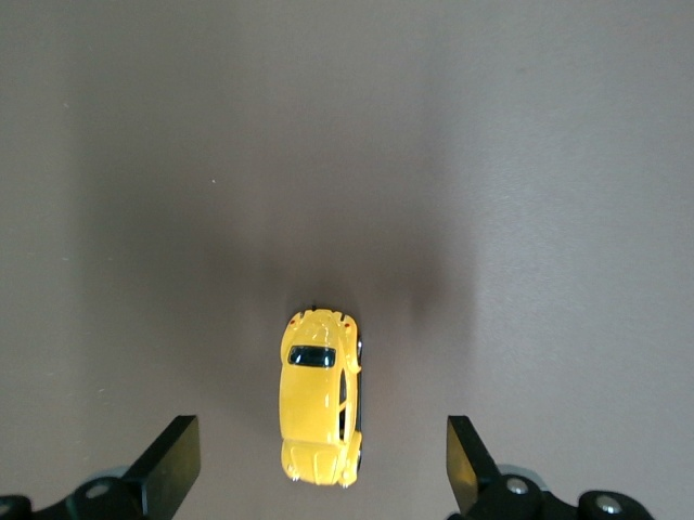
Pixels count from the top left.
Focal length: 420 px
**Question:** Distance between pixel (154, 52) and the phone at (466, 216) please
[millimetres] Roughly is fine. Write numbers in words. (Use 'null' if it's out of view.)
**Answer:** null

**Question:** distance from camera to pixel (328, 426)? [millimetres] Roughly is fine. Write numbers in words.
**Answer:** Two hundred nine millimetres.

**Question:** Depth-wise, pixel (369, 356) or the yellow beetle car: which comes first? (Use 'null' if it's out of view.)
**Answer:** The yellow beetle car.

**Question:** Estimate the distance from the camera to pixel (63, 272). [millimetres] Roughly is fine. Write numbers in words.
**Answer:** Two hundred seventy-three millimetres.

